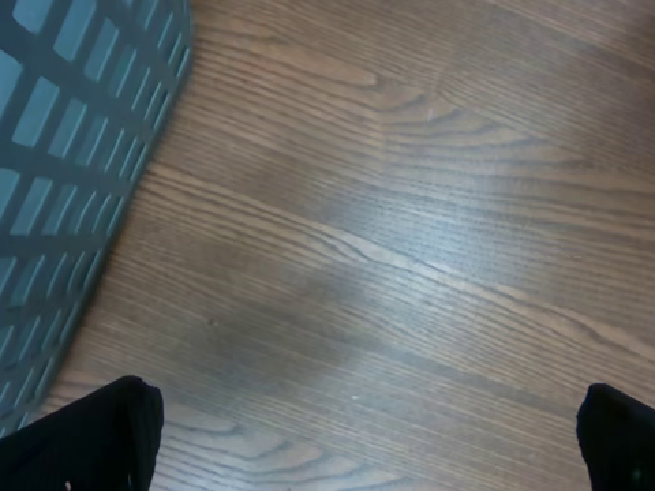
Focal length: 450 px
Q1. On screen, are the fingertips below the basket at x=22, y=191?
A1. yes

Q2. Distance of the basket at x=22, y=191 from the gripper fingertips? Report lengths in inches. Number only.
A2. 6.6

